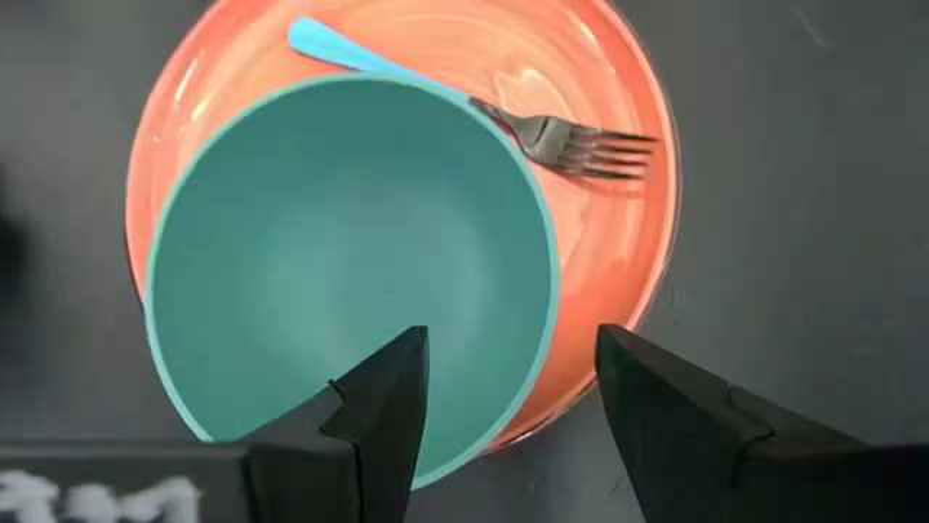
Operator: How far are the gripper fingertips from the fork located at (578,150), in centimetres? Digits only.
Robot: 14.0
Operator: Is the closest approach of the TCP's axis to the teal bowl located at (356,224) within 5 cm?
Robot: No.
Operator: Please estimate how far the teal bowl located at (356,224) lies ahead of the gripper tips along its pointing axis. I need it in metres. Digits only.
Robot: 0.116
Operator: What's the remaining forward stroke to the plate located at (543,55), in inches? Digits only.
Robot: 6.0
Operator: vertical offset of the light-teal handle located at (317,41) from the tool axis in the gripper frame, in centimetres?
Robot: 7.8 up
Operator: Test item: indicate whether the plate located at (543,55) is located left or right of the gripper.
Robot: right
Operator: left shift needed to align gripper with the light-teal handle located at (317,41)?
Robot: Yes.
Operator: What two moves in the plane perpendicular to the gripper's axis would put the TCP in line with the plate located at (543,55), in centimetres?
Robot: 2.6 right, then 7.0 up
